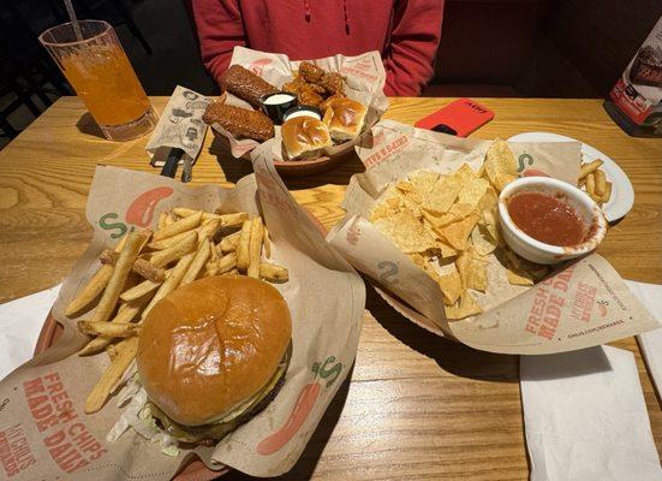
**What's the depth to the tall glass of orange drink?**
510 millimeters

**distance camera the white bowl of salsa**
395 millimeters

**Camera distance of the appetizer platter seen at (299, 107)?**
545 millimeters

